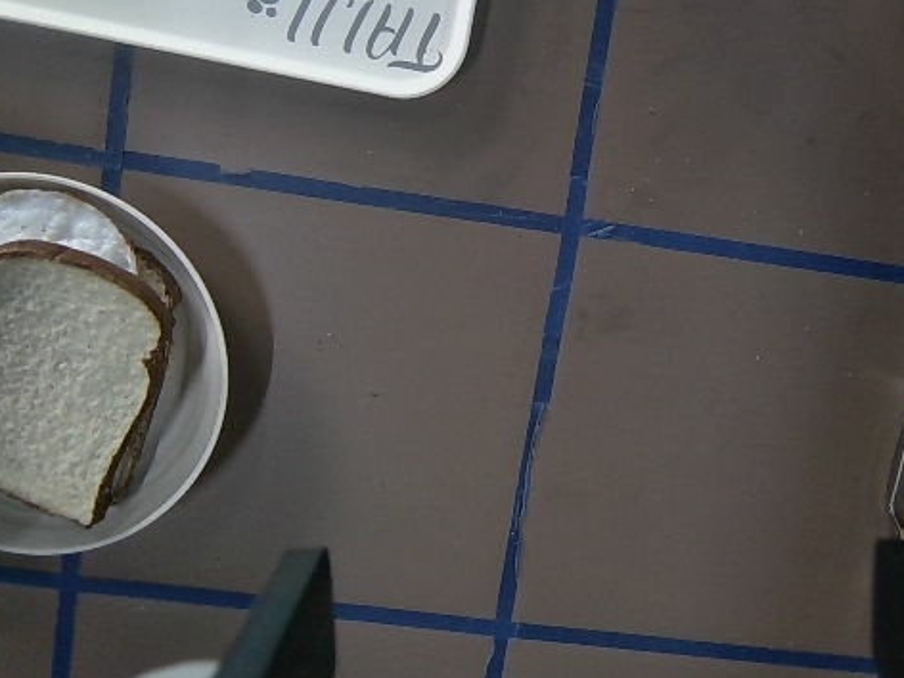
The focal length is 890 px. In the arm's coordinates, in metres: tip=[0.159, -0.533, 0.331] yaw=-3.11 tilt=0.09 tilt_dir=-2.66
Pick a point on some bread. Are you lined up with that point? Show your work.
Bread: pixel (43, 374)
Spot straight below the gripper: (507, 304)
Offset right in the image ≈ -0.233 m
Offset up in the image ≈ -0.022 m
Image right, in the arm's axes = (cos(yaw), sin(yaw)) = (cos(-3.11), sin(-3.11)) = (-1.000, -0.032)
Image up, in the arm's axes = (-sin(yaw), cos(yaw)) = (0.032, -1.000)
Move = offset right × image right + offset up × image up = -0.233 × (-1.000, -0.032) + (-0.022) × (0.032, -1.000) = (0.232, 0.029) m
New position = tip + move = (0.159, -0.533) + (0.232, 0.029) = (0.391, -0.504) m
Distance to move = √(0.232² + 0.029²) = 0.234 m
Lined up (within 0.02 m)? 0.234 ≥ 0.02, so no
